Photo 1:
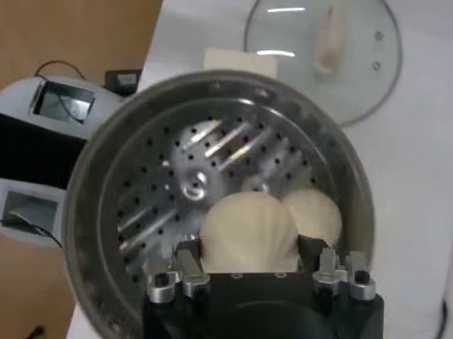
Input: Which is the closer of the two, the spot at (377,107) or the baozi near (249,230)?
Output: Looks like the baozi near (249,230).
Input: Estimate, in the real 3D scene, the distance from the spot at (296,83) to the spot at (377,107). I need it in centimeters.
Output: About 14.6 centimeters apart.
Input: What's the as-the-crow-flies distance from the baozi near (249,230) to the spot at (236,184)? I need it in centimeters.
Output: Best guess: 14.9 centimeters.
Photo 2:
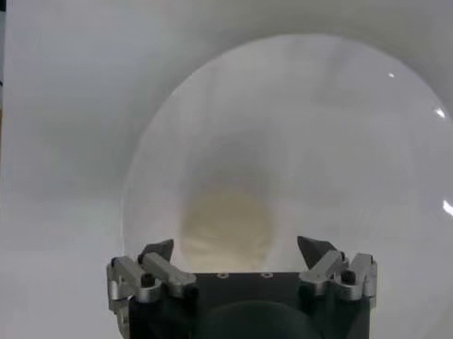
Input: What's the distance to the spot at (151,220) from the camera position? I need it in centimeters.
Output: It's about 26.1 centimeters away.
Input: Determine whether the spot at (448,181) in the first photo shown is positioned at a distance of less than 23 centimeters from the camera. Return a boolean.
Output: false
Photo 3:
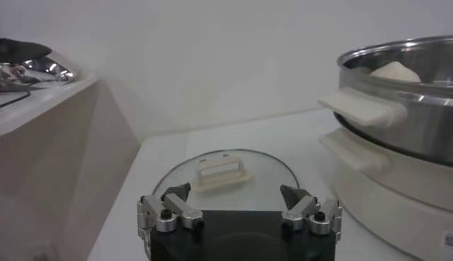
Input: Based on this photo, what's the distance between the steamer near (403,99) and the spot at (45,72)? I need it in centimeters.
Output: Approximately 67.5 centimeters.
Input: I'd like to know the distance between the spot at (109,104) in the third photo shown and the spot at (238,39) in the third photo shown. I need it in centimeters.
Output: Around 40.2 centimeters, point to point.
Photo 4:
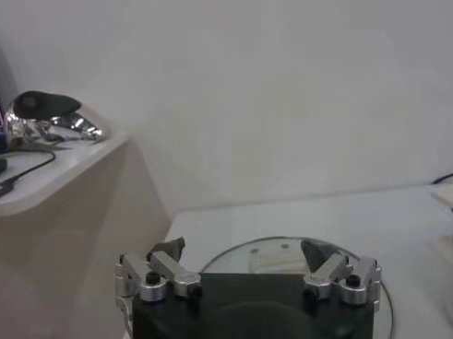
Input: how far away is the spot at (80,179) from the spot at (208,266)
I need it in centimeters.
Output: Around 40.0 centimeters.
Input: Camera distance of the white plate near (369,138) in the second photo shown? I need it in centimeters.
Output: Somewhere near 27.9 centimeters.
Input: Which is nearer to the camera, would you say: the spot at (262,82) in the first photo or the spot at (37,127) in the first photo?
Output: The spot at (262,82) in the first photo is closest.
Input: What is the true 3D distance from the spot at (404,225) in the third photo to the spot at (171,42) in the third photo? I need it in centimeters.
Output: Somewhere around 58.8 centimeters.
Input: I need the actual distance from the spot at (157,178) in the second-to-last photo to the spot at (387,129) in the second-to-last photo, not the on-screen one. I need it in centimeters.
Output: Around 43.4 centimeters, point to point.
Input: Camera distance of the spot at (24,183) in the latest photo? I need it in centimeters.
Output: 40.5 centimeters from the camera.
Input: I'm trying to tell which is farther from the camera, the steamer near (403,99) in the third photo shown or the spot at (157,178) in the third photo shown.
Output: The spot at (157,178) in the third photo shown sits farther back.
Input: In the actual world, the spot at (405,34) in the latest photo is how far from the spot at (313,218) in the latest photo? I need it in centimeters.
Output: The distance is about 39.0 centimeters.
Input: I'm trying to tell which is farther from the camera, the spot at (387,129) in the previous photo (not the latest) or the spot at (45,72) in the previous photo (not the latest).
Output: The farther one is the spot at (45,72) in the previous photo (not the latest).
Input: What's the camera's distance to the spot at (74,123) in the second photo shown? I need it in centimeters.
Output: It's roughly 25.7 centimeters from the lens.
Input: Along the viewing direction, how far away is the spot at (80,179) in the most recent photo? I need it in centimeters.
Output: I'd say 71.6 centimeters.
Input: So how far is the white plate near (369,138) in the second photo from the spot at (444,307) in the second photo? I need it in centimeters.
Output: Straight line: 19.3 centimeters.
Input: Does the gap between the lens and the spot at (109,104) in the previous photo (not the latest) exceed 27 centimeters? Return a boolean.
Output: true
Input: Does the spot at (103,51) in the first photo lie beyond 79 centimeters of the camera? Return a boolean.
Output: true
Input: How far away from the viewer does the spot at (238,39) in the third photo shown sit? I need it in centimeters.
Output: Around 60.9 centimeters.
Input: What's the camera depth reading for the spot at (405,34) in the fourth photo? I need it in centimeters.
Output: Somewhere near 55.7 centimeters.
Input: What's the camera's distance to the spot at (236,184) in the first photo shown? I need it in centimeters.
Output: 36.3 centimeters.
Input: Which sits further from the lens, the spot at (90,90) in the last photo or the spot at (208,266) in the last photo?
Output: I'd go with the spot at (90,90) in the last photo.
